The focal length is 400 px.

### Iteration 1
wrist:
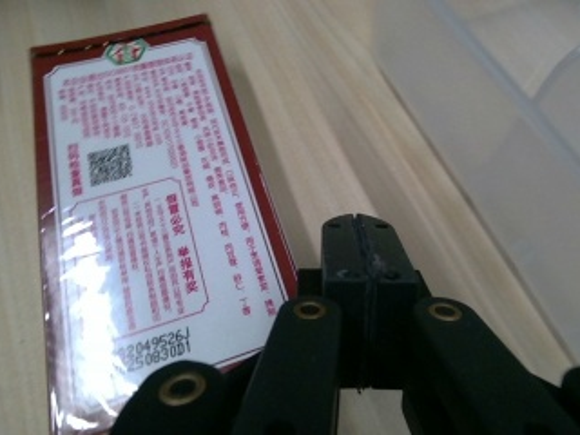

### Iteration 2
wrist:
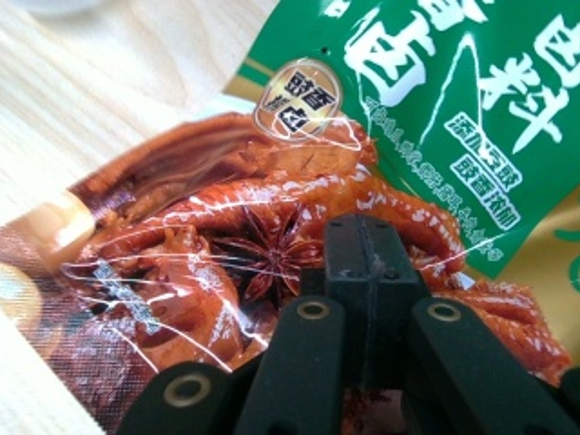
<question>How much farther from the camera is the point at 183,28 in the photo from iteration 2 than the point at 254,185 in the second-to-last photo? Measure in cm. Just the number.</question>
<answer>2.9</answer>
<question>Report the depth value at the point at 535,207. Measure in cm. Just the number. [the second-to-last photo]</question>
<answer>9.4</answer>
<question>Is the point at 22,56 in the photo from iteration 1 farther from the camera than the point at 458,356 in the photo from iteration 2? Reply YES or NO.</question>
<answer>YES</answer>
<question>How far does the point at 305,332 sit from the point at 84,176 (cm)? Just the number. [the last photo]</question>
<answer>9.2</answer>
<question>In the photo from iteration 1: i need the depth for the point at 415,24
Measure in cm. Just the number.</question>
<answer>11.2</answer>
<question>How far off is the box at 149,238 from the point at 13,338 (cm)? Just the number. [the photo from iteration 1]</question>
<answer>5.2</answer>
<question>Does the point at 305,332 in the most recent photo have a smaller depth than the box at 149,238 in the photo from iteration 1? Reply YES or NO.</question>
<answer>YES</answer>
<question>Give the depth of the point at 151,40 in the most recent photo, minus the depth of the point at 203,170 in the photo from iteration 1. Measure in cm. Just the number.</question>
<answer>2.6</answer>
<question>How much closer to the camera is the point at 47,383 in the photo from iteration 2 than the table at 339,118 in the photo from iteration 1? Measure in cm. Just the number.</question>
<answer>4.4</answer>
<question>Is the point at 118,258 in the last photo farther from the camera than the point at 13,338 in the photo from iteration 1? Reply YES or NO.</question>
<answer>NO</answer>
